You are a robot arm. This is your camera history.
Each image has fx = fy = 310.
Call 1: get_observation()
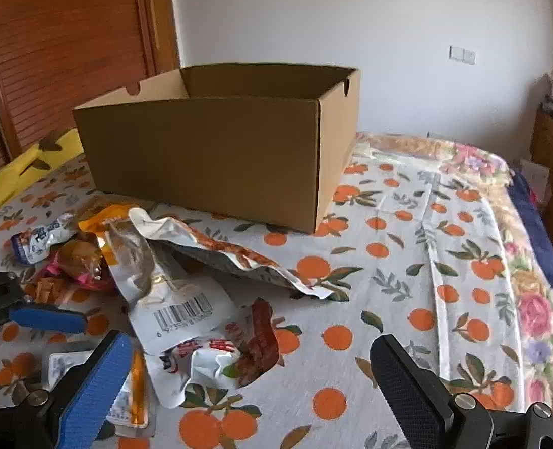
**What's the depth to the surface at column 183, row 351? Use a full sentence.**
Measured from the camera, the surface at column 183, row 351 is 16.8 cm away.

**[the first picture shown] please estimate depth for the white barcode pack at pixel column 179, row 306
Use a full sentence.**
The white barcode pack at pixel column 179, row 306 lies at roughly 19.3 cm from the camera.

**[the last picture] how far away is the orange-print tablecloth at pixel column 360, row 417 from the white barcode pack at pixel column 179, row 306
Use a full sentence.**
The distance separating the white barcode pack at pixel column 179, row 306 and the orange-print tablecloth at pixel column 360, row 417 is roughly 13.5 cm.

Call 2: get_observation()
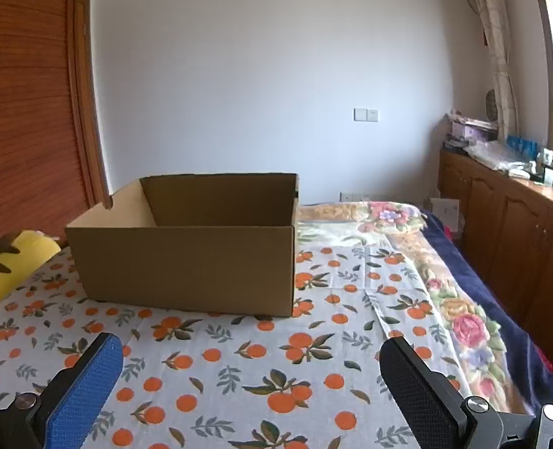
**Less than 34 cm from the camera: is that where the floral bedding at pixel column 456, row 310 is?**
No.

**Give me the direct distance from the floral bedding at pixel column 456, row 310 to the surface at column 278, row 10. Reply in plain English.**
Straight-line distance, the floral bedding at pixel column 456, row 310 to the surface at column 278, row 10: 201.5 cm.

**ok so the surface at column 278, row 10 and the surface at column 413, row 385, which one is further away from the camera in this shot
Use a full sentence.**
Of the surface at column 278, row 10 and the surface at column 413, row 385, the camera is farther from the surface at column 278, row 10.

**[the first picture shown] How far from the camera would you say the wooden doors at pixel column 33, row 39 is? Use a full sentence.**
Looking through the camera, the wooden doors at pixel column 33, row 39 are about 58.7 cm away.

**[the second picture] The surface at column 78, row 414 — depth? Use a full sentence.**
The distance from the camera to the surface at column 78, row 414 is 6.3 cm.

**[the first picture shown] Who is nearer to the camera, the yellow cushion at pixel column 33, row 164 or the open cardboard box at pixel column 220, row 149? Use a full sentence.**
Measured from the camera, the closer of the yellow cushion at pixel column 33, row 164 and the open cardboard box at pixel column 220, row 149 is the open cardboard box.

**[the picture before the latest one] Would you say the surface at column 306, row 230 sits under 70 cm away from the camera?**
Yes.

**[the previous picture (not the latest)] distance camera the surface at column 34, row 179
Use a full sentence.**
Along the camera's viewing axis, the surface at column 34, row 179 is 58.0 cm out.

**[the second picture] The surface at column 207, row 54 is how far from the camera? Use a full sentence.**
Seen from the camera, the surface at column 207, row 54 lies at a depth of 187.9 cm.

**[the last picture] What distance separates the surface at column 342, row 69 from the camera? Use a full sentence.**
The surface at column 342, row 69 is at a depth of 188.8 cm.

